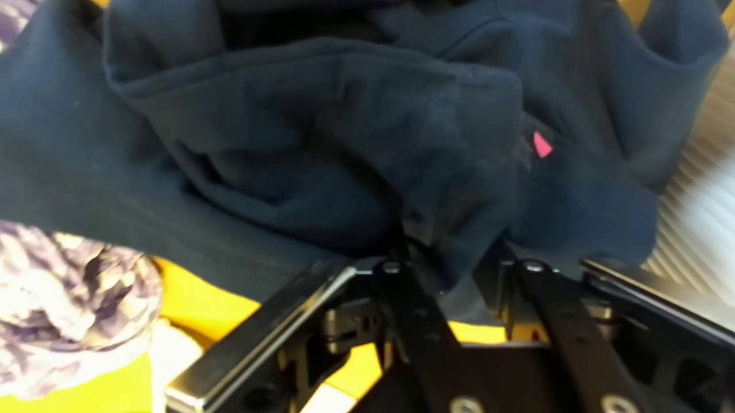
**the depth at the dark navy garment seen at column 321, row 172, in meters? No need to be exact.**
The depth is 0.14 meters.

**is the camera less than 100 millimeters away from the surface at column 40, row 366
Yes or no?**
no

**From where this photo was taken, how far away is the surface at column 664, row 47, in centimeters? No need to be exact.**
Approximately 16 centimeters.

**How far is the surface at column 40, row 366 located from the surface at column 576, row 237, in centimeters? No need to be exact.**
That's roughly 28 centimeters.

